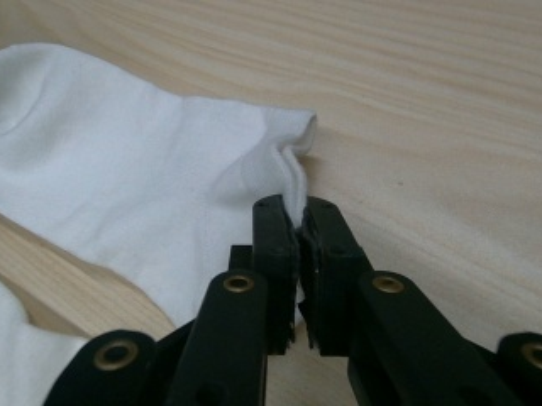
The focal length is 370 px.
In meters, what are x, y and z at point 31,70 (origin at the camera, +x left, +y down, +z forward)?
(0.108, -0.060, 0.162)

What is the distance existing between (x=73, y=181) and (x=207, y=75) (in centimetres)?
7.7

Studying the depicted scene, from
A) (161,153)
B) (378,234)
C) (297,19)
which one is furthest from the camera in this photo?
(297,19)

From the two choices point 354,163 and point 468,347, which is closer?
point 468,347

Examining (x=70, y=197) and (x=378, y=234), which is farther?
(x=70, y=197)

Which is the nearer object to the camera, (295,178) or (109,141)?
(295,178)

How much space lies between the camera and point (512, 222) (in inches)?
4.90

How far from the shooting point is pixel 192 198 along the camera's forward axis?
0.13m

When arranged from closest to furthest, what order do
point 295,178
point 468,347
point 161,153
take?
1. point 468,347
2. point 295,178
3. point 161,153

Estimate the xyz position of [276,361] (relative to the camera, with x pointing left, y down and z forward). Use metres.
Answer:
(-0.002, 0.051, 0.117)

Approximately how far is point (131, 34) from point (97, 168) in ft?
0.28

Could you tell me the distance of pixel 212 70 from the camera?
17.4 cm

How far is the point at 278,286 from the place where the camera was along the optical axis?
0.08 m

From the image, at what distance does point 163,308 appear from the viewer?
0.11 meters

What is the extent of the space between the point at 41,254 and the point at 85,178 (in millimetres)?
35

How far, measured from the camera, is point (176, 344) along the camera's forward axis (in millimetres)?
62

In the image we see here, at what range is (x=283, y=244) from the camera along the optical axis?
0.08 m

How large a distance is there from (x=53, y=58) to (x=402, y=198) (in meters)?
0.16

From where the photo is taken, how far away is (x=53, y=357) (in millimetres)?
129

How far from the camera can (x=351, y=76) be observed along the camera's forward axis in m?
0.16

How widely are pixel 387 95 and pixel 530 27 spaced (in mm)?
67

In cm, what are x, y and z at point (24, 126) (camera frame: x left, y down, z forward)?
(10.9, -3.4, 15.9)

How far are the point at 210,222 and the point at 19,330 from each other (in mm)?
86
